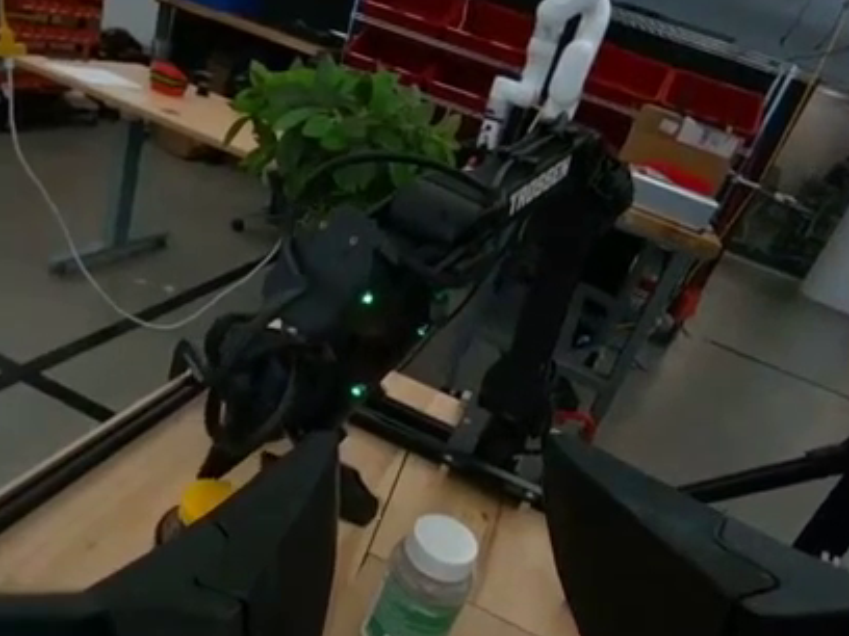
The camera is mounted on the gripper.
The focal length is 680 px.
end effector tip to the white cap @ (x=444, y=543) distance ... 38.3 centimetres
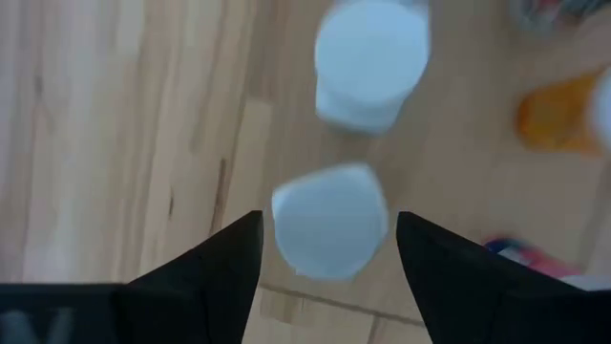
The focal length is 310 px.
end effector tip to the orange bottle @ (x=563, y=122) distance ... 12.9 centimetres
